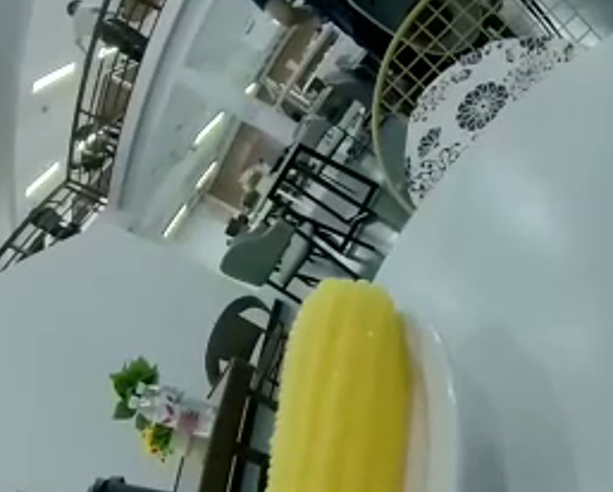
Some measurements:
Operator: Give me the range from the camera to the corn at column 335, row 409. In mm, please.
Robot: It's roughly 123 mm from the lens.
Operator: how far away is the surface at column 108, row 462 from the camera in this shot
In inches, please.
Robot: It's about 83.9 in away.
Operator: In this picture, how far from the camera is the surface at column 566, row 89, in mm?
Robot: It's roughly 221 mm from the lens.
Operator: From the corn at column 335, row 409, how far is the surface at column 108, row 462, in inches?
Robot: Roughly 108.2 in in a straight line.
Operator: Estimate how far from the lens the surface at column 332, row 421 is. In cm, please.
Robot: About 12.1 cm from the camera.
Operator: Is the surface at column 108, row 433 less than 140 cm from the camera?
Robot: no
